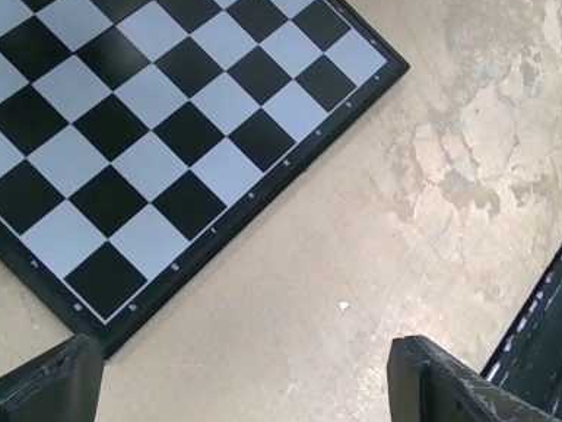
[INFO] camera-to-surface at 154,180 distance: 0.359 m
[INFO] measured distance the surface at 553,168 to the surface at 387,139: 0.137 m
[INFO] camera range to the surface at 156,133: 0.369 m
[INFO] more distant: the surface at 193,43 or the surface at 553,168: The surface at 553,168
